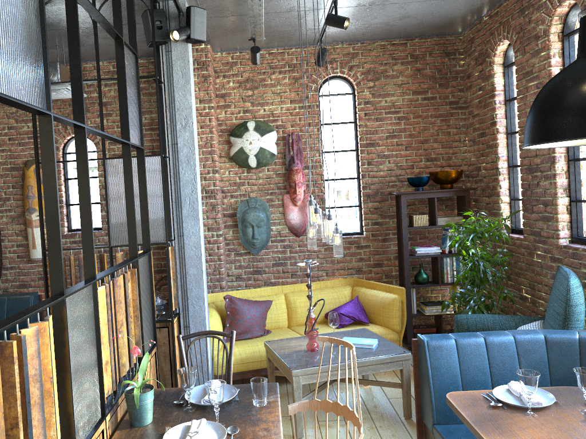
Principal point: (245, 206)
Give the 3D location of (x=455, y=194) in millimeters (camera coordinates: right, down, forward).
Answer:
(2131, -126, 5115)

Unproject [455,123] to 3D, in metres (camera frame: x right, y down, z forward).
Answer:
(2.27, -0.89, 5.44)

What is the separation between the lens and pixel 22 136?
5.61 m

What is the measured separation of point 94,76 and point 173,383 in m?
3.46

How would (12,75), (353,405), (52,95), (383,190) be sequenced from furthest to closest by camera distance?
(383,190) > (52,95) > (353,405) > (12,75)

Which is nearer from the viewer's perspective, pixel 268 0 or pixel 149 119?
pixel 268 0

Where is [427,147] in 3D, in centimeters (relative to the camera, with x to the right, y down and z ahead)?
(197, -64, 545)

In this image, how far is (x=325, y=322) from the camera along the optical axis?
5.21m

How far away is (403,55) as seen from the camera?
5431mm

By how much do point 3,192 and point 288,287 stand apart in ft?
10.9

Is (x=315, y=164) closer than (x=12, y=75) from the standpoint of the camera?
No

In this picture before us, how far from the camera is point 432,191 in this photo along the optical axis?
509 cm

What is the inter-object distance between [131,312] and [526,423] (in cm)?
196

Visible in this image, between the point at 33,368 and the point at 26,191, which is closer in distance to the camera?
the point at 33,368

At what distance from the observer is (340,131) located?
561 cm

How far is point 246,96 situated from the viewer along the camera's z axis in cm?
551

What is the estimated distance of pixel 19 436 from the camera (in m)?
1.45

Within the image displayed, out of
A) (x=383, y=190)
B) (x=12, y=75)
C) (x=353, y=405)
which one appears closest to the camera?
(x=12, y=75)

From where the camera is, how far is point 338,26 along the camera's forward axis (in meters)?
3.74

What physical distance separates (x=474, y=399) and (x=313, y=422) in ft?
5.22

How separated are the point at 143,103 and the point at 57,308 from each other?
4.04m

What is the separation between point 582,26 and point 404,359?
2608mm

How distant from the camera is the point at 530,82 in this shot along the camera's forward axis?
13.4 ft
